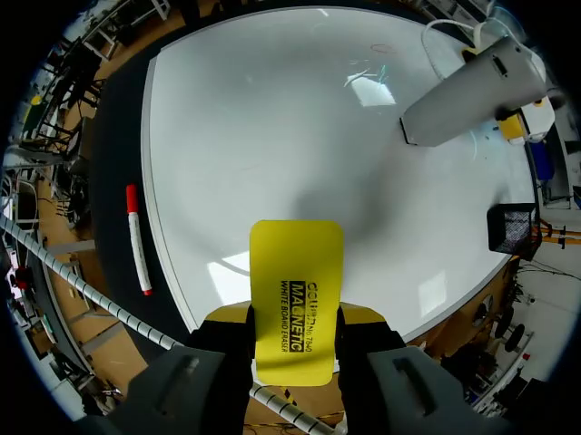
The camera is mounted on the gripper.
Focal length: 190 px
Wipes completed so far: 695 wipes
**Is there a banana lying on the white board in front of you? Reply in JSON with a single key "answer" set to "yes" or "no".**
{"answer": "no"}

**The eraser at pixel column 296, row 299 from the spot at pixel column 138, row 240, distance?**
Roughly 21.9cm.

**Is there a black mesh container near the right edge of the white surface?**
Yes, a black mesh container is at the right edge of the white surface.

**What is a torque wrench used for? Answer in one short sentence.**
A torque wrench is used to tighten bolts or nuts to a specific torque.

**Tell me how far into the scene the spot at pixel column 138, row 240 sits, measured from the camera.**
Roughly 18.1cm.

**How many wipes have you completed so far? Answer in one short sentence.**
I have completed 695 wipes so far.

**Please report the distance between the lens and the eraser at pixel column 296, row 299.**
Roughly 9.1cm.

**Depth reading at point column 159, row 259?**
Roughly 18.8cm.

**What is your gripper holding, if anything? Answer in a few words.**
A yellow whiteboard eraser.

